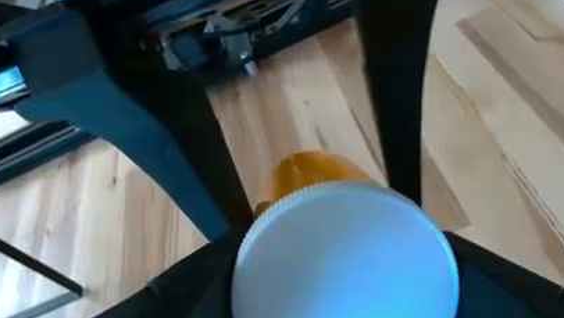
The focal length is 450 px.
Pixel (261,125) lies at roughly 46.2 cm from the camera.
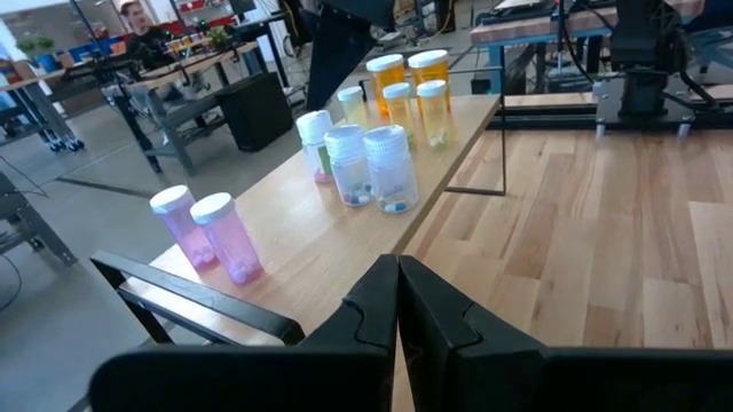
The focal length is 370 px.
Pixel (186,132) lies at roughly 329.6 cm from the camera.
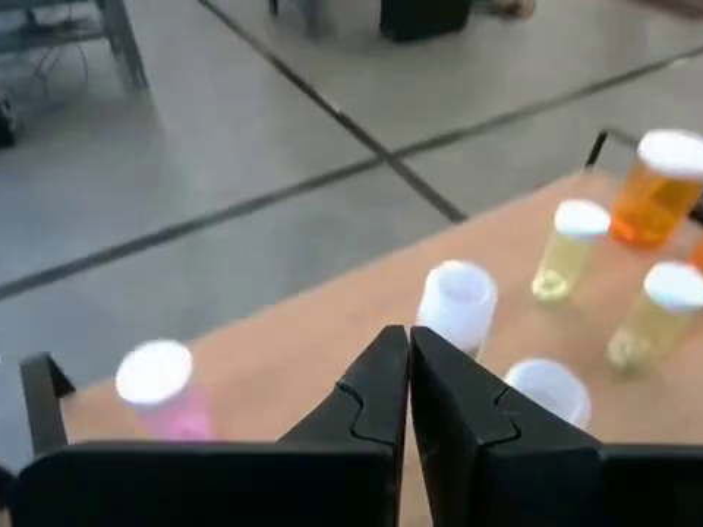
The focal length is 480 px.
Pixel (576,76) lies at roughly 262.8 cm from the camera.
